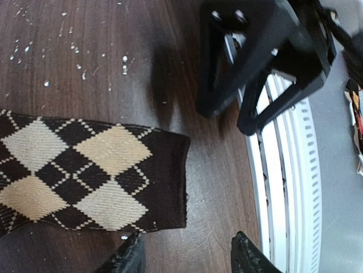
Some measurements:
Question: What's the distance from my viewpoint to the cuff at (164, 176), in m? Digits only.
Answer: 0.141

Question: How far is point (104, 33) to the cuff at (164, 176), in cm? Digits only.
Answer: 12.9

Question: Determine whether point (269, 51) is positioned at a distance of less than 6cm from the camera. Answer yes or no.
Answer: no

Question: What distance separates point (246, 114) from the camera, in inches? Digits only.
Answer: 5.8

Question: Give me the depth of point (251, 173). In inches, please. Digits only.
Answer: 7.0

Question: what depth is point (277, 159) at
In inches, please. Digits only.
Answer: 7.5

